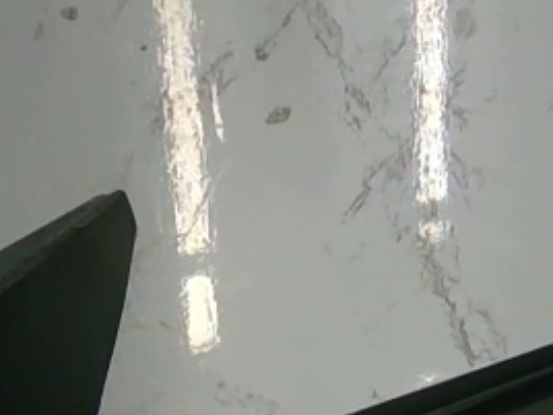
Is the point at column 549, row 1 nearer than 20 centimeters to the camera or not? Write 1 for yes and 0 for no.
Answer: 0
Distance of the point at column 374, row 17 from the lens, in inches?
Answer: 12.5 inches
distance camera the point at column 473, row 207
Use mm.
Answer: 366 millimeters
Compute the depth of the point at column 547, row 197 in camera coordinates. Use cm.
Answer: 38.5 centimeters
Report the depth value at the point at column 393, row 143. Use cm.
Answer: 33.7 centimeters
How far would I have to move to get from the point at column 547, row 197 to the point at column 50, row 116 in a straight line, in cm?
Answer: 23.5 centimeters
